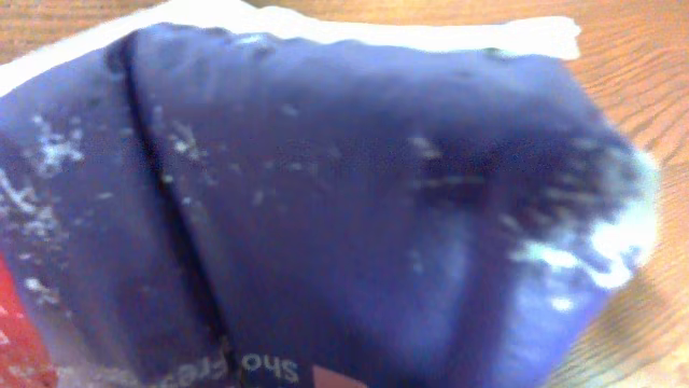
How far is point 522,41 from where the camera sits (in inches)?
11.50

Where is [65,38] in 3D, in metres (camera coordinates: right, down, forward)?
(-0.145, -0.080, 0.178)

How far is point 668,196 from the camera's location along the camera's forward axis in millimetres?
343

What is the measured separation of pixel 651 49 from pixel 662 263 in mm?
219

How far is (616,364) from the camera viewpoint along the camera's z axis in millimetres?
295

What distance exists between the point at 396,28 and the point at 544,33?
0.148m

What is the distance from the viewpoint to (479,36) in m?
0.276

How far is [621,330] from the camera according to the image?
0.989 feet

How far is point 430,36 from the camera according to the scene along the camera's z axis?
26.0cm

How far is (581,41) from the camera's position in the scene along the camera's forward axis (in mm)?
320

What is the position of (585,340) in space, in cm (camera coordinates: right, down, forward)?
(19.6, 12.0, 28.5)

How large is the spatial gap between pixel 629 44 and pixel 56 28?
467 mm

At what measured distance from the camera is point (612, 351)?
0.295 metres

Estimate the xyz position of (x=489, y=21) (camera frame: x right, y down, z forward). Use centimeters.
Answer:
(11.5, -14.1, 28.2)

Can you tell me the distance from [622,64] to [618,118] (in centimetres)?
5.8

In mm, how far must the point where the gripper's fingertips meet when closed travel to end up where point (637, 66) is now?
418

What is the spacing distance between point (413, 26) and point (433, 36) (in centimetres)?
1.7

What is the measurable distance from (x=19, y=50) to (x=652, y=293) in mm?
497

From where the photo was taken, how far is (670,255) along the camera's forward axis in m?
0.335
